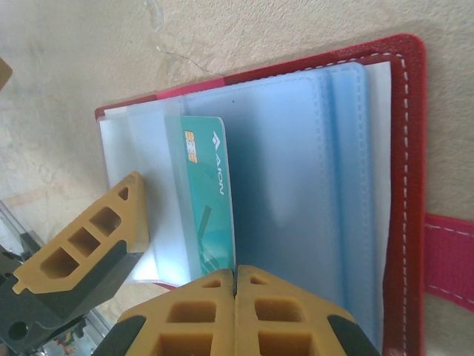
Splitting the image down the middle, would the left piece hold more or less of the red card holder at pixel (401, 50) than the right piece?
less

For the shortest reach from an image edge to the red card holder at pixel (401, 50), should the arm enter from the left or right edge?
right

